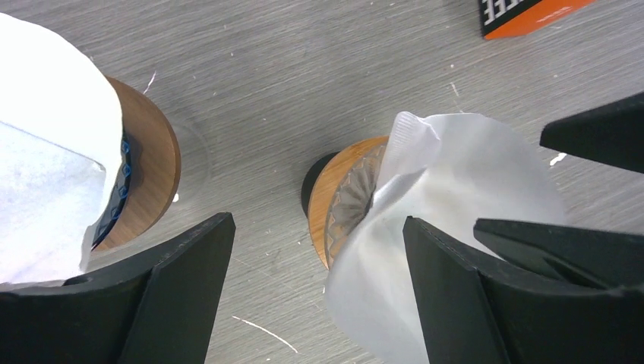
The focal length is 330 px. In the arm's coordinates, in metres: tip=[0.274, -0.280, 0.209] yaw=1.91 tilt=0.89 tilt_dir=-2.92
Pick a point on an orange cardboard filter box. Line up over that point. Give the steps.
Orange cardboard filter box: pixel (512, 18)
Spot straight below the gripper: (306, 214)
Offset right in the image: about 0.203 m
Offset up in the image: about 0.176 m
Image right, in the arm's axes = (cos(yaw), sin(yaw)) = (cos(1.91), sin(1.91)) = (-0.333, 0.943)
Image up, in the arm's axes = (-sin(yaw), cos(yaw)) = (-0.943, -0.333)
Move = offset right * image right + offset up * image up = 0.203 * (-0.333, 0.943) + 0.176 * (-0.943, -0.333) = (-0.234, 0.133) m
New position = tip + move = (0.274, -0.280) + (-0.234, 0.133) = (0.040, -0.147) m
Length of the move = sqrt((-0.234)^2 + 0.133^2) = 0.269 m
Lined up before the move (within 0.02 m)? 0.269 >= 0.02, so no
